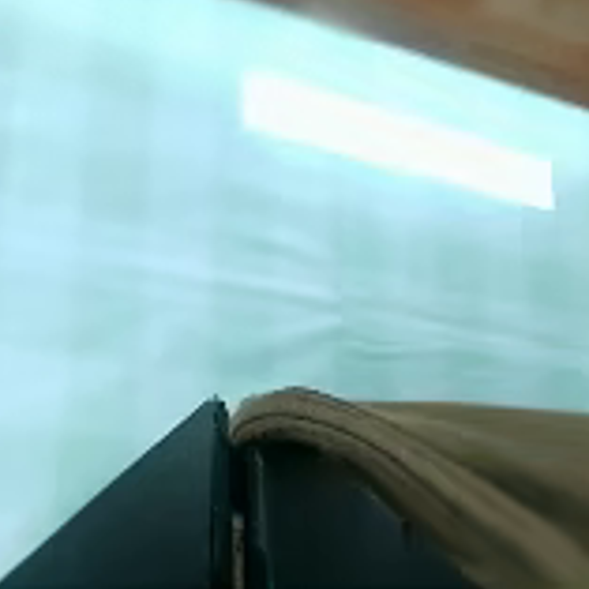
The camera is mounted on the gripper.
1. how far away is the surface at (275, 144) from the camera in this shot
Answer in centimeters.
54.3
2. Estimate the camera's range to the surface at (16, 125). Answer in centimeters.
46.3
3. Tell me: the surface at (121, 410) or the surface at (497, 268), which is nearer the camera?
surface at (121, 410)
